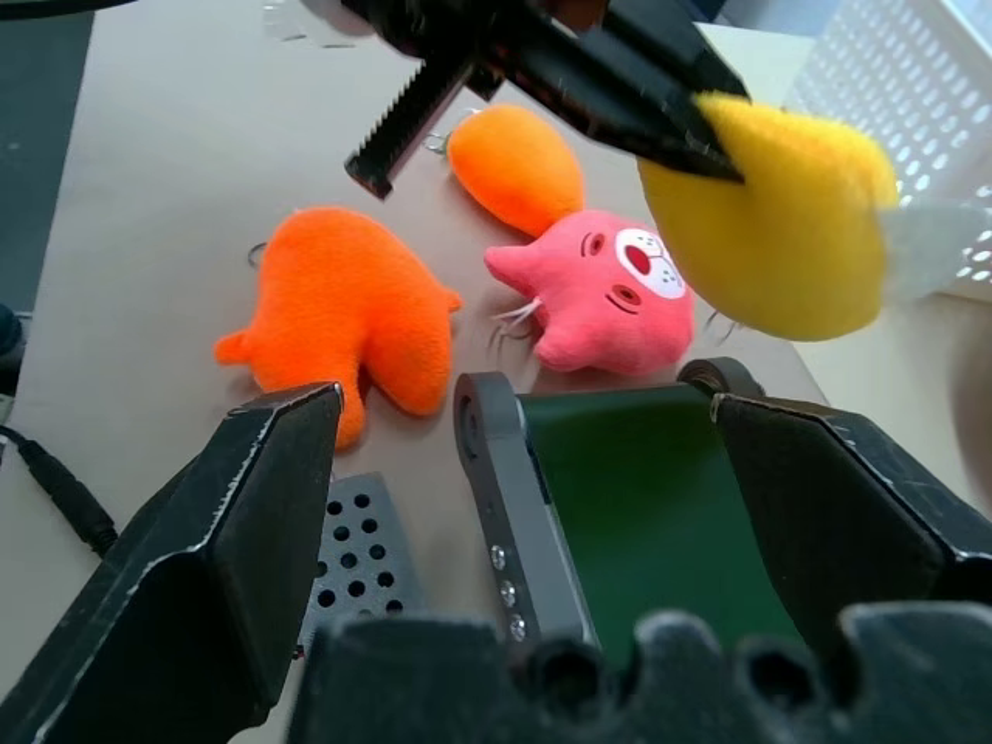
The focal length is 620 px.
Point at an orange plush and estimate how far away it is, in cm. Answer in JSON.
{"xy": [349, 301], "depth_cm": 25.8}
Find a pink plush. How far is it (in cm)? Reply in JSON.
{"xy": [605, 285], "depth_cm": 28.6}
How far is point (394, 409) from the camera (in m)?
0.27
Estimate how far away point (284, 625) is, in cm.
7.2
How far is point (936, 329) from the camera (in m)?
0.40
